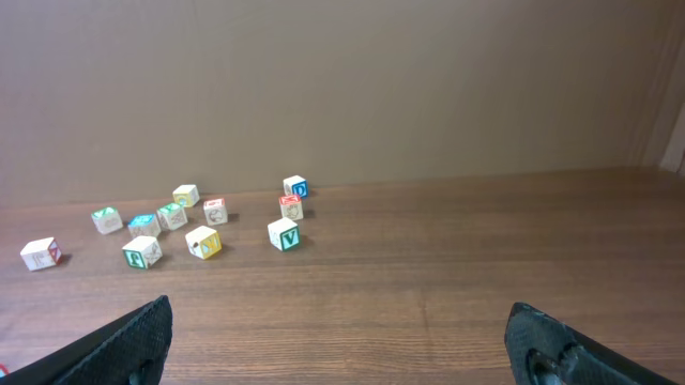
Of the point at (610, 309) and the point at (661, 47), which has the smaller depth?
the point at (610, 309)
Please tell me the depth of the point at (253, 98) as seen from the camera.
about 56.3 cm
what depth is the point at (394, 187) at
about 59.1 cm
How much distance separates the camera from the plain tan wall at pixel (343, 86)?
about 55.1 cm
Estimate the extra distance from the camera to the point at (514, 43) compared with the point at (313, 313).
about 16.8 cm
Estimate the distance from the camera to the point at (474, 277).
about 37.7 cm
